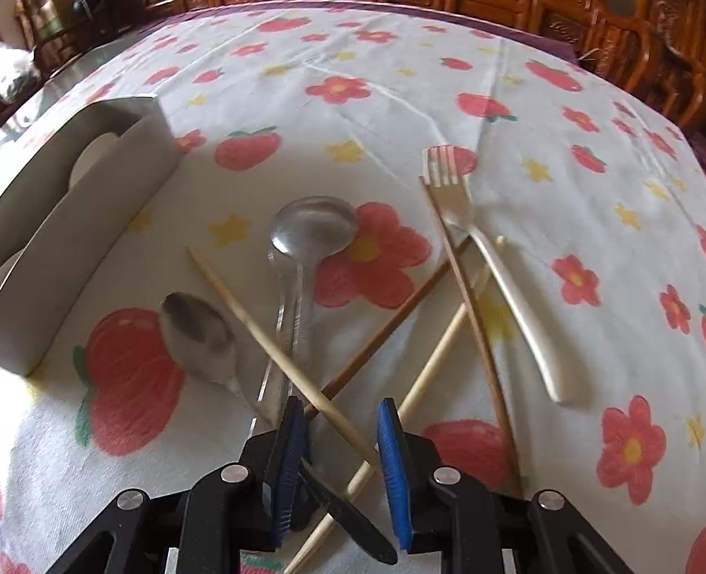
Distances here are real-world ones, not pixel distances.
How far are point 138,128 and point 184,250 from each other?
8.9 centimetres

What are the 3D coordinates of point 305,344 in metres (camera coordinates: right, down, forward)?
(-0.021, 0.025, 0.150)

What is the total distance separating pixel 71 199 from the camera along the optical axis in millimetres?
142

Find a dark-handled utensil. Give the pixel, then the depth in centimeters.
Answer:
(348,519), 10.4 centimeters

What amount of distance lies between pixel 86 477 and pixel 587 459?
9.58 inches

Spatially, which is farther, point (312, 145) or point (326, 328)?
point (312, 145)

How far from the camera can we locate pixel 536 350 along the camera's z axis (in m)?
0.144

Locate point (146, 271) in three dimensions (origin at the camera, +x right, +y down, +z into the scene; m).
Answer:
(-0.118, -0.012, 0.174)

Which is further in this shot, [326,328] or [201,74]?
[201,74]

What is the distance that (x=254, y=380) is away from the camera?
142 millimetres

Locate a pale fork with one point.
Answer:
(506, 288)

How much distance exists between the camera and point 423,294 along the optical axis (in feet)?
0.533

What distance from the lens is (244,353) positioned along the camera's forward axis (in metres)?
0.149

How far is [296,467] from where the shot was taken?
86 millimetres

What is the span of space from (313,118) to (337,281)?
0.491ft

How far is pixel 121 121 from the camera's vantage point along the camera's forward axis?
0.698ft

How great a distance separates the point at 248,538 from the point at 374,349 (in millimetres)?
100

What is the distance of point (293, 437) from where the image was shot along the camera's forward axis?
9.4 cm

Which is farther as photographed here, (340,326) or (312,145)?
(312,145)
